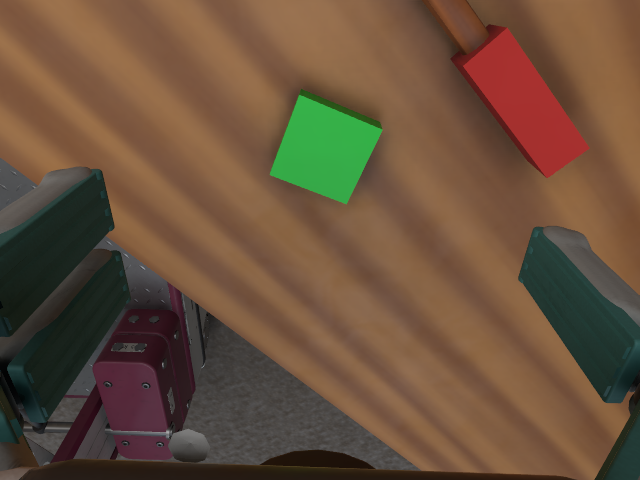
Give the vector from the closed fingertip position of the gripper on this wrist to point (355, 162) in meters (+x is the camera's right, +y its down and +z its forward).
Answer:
(0.018, -0.041, 0.096)

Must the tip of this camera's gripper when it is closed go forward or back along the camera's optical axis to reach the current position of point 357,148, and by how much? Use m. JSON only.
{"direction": "forward", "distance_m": 0.092}

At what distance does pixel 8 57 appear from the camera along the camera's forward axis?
0.720ft

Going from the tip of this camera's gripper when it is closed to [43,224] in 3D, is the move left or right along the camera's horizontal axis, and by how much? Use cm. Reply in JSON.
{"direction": "left", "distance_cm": 6.1}

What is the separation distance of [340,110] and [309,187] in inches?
1.68

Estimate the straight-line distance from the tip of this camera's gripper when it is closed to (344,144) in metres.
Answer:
0.105

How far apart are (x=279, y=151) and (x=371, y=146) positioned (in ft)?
0.153

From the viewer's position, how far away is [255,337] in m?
0.308

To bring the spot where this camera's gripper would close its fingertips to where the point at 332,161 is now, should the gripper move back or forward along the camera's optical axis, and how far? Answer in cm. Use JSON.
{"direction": "forward", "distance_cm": 9.6}

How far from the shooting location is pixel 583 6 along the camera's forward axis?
0.204 m

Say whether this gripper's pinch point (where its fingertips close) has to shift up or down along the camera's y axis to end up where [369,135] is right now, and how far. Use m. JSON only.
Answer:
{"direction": "up", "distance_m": 0.053}

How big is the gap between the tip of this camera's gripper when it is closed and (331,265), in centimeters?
14.6

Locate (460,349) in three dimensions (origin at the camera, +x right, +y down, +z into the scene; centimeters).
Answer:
(9.8, 7.6, 31.1)

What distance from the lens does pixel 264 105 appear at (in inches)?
9.02

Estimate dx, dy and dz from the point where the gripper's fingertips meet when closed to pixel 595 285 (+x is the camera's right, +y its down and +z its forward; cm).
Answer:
(6.3, 0.9, -3.0)

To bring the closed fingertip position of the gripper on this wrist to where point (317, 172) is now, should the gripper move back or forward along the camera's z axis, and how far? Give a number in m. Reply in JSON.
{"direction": "forward", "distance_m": 0.099}

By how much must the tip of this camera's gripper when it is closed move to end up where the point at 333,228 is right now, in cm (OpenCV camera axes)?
(0.8, -0.8, 13.2)

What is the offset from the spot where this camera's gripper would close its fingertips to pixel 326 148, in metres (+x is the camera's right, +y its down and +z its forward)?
(0.003, -0.048, 0.093)

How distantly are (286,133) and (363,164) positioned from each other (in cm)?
4.2

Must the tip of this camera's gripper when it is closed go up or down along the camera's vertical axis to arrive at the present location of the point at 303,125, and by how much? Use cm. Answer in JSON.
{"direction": "up", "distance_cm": 5.8}
